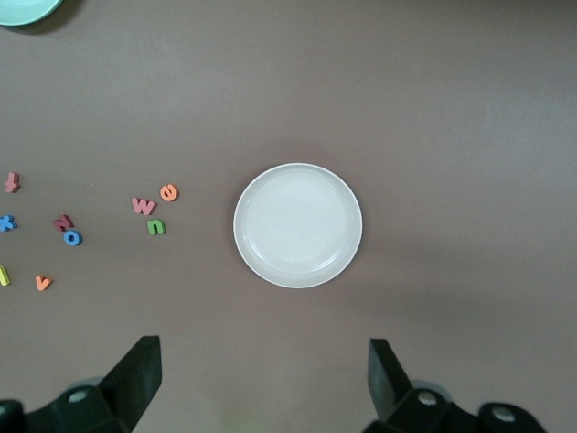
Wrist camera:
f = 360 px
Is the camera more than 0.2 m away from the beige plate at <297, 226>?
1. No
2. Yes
2.

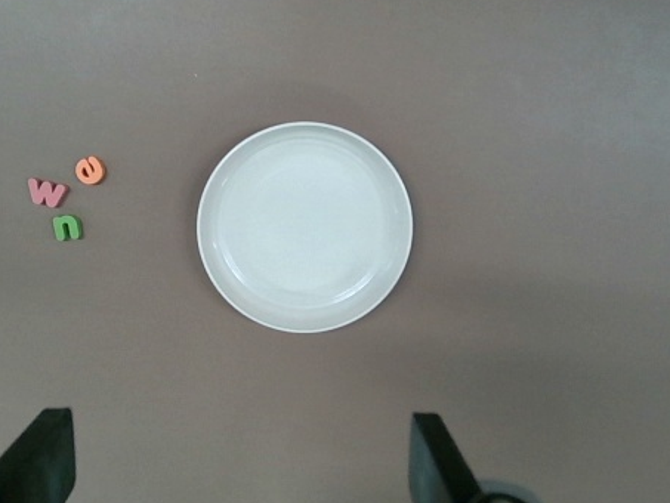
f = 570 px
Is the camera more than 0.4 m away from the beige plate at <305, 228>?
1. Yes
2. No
1.

